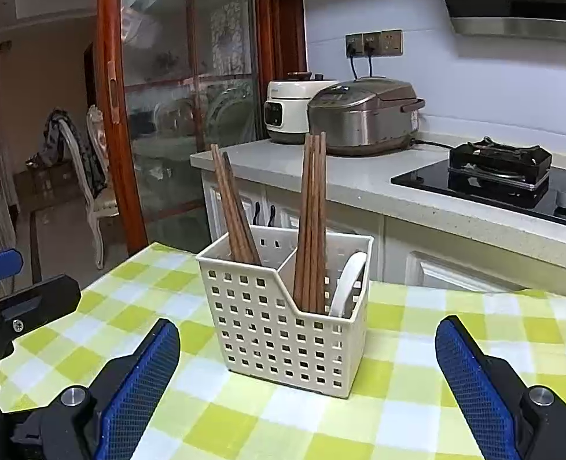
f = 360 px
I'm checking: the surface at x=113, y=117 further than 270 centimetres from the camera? No.
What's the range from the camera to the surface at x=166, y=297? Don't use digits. Fifty-four centimetres.
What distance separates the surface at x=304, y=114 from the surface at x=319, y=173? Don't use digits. Eighty-seven centimetres.
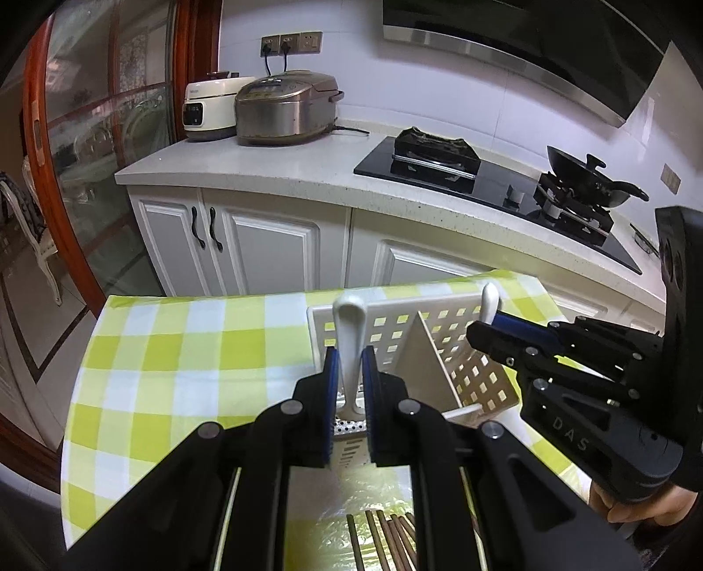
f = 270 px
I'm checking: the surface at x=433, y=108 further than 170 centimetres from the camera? No.
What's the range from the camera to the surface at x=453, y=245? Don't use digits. Forty-nine centimetres.
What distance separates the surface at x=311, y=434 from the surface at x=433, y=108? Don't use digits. One hundred two centimetres.
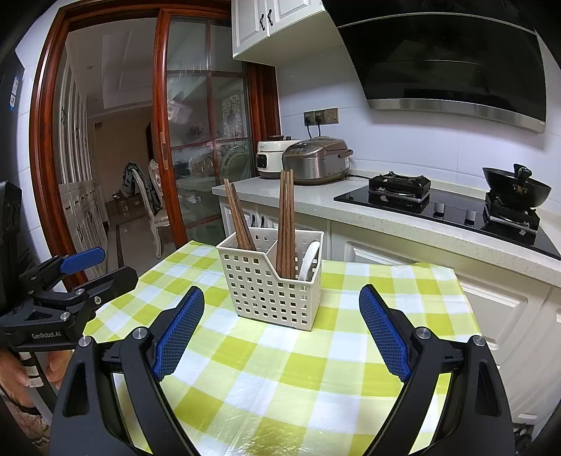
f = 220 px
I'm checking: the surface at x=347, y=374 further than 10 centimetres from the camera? Yes.
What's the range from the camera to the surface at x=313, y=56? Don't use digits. One hundred two centimetres.
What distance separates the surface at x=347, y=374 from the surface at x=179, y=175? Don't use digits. One hundred twenty-nine centimetres.
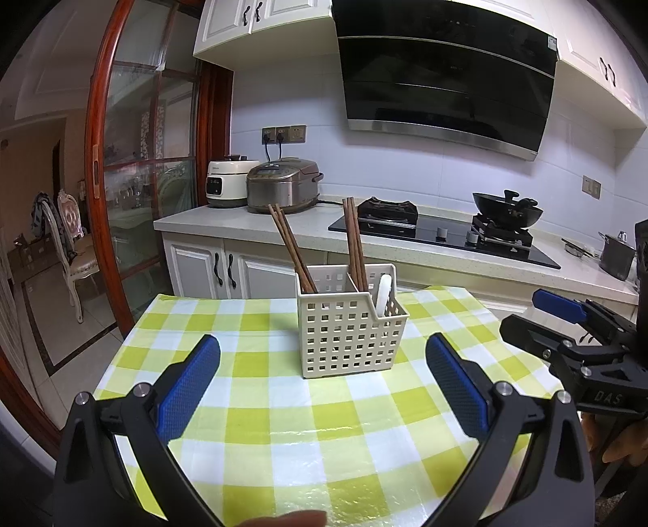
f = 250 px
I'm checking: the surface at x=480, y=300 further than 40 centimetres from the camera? Yes.
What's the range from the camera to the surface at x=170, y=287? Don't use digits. One hundred twenty-five centimetres.
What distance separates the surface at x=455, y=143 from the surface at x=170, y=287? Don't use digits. One hundred sixty-eight centimetres.
